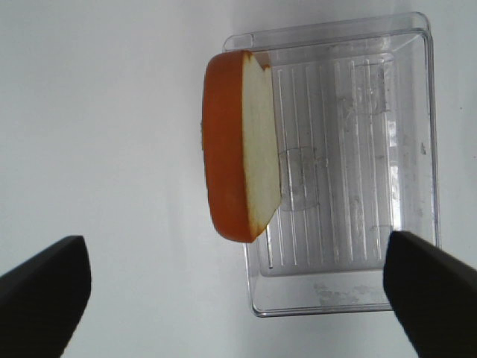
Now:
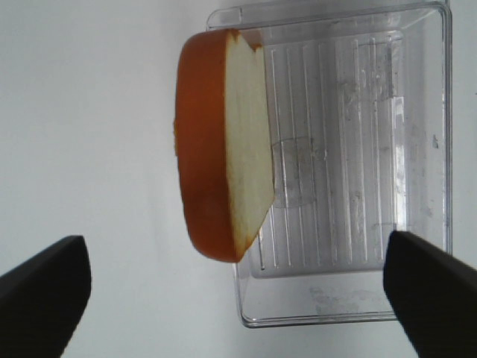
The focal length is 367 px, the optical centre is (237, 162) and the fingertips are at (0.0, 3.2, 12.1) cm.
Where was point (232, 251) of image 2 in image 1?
[247, 231]
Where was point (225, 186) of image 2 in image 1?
[242, 174]
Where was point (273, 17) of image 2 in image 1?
[279, 41]
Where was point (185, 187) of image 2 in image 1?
[210, 175]
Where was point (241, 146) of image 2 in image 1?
[254, 146]
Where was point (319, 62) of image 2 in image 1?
[320, 80]
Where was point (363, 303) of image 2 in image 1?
[362, 296]
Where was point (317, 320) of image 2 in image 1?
[321, 310]
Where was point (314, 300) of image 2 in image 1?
[318, 295]
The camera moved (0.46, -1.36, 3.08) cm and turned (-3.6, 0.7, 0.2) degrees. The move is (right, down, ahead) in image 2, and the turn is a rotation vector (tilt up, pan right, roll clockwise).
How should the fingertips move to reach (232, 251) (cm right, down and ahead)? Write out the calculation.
In image 1: (247, 231)
Lens distortion: small
Without the rotation = (247, 231) rotated by (3.6, -0.7, -0.2) degrees = (243, 207)
Shift in y = 207 - 251 = -44 px
Pixels from centre = 207 - 162 = 45 px
Depth = (focal length * move down - pixels from centre * move ahead) / shift = (367 * (-1.36) - 45 * 3.08) / (-44) = (-499.12 - 138.6) / (-44) = -637.72 / (-44) = 14.5 cm
Right of the camera = (x - centre x) * depth / focal length = (232 - 237) * 14.5 / 367 = -0.2 cm
Down from the camera = (y - centre y) * depth / focal length = (251 - 162) * 14.5 / 367 = 3.5 cm
Offset = (right, down, depth) - fingertips = (-0.2, 3.5, 14.5) - (0.0, 3.2, 12.1) = (-0.2, 0.3, 2.4) cm
If I closed now, would that point be between the fingertips? no
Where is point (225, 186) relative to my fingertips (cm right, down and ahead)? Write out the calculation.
In image 1: (242, 174)
Lens distortion: small
Without the rotation = (242, 174) rotated by (3.6, -0.7, -0.2) degrees = (238, 151)
Shift in y = 151 - 186 = -35 px
Pixels from centre = 151 - 162 = -11 px
Depth = (focal length * move down - pixels from centre * move ahead) / shift = (367 * (-1.36) - (-11) * 3.08) / (-35) = (-499.12 - (-33.88)) / (-35) = -465.24 / (-35) = 13.3 cm
Right of the camera = (x - centre x) * depth / focal length = (225 - 237) * 13.3 / 367 = -0.4 cm
Down from the camera = (y - centre y) * depth / focal length = (186 - 162) * 13.3 / 367 = 0.9 cm
Offset = (right, down, depth) - fingertips = (-0.4, 0.9, 13.3) - (0.0, 3.2, 12.1) = (-0.4, -2.3, 1.2) cm
If I closed now, would that point be between the fingertips? no
